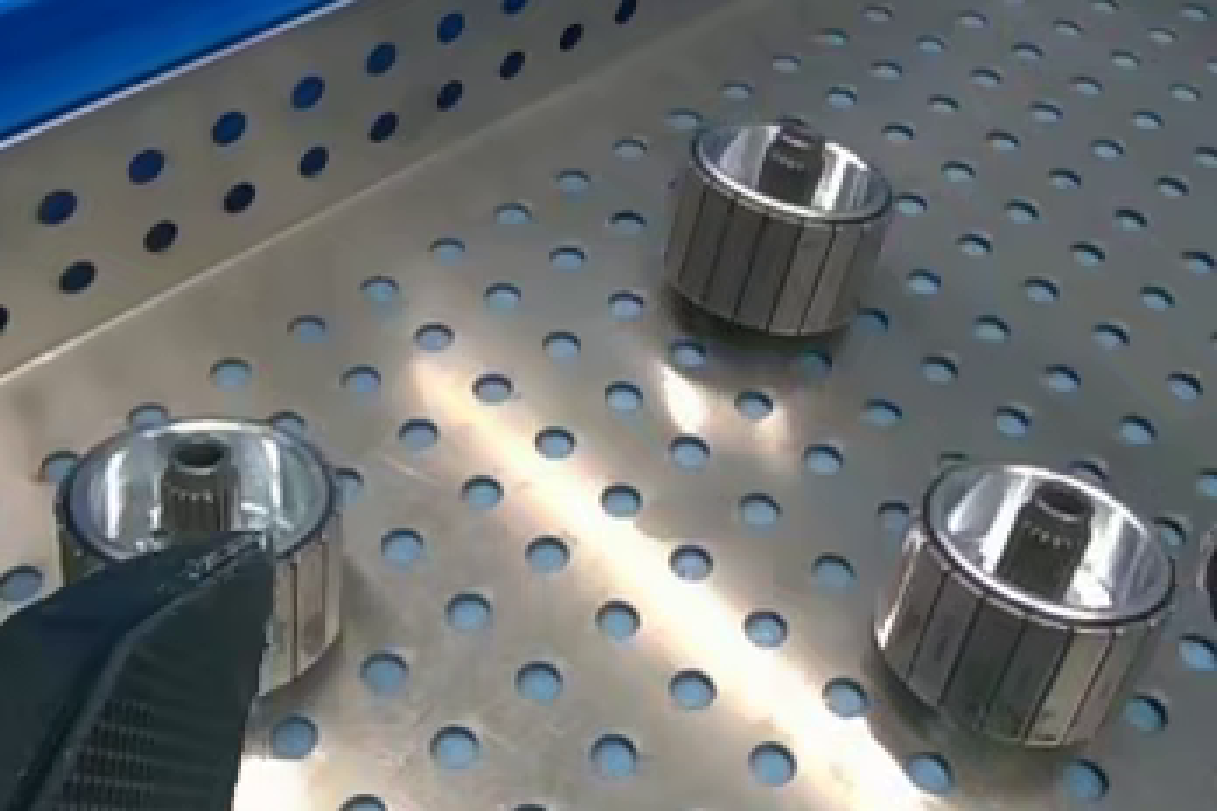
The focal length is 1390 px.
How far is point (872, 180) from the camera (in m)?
0.252
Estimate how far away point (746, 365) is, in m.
0.254
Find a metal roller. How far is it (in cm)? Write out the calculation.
Position in the image: (1026, 603)
Opposite edges: (902, 542), (1140, 660)
Apparent span = √((1140 - 902)² + (660 - 542)²) = 266 px
Actual span ≈ 3.6 cm
Distance from the camera = focal length × actual span / apparent span = 1390 × 3.6 / 266 = 18.8 cm
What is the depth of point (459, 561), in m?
0.221
